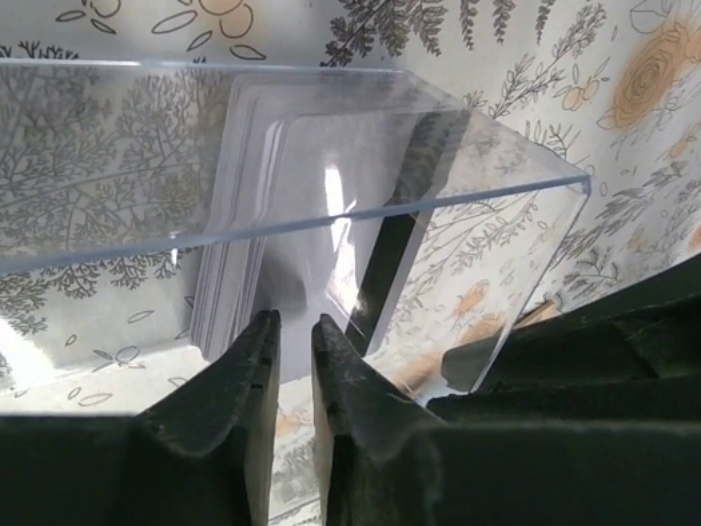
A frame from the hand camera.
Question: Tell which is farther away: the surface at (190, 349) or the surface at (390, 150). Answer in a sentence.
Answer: Between the surface at (190, 349) and the surface at (390, 150), the greater distance from the camera belongs to the surface at (190, 349).

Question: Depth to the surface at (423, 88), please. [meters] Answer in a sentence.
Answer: The surface at (423, 88) has a depth from the camera of 0.163m.

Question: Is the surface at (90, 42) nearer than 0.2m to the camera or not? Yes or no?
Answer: yes

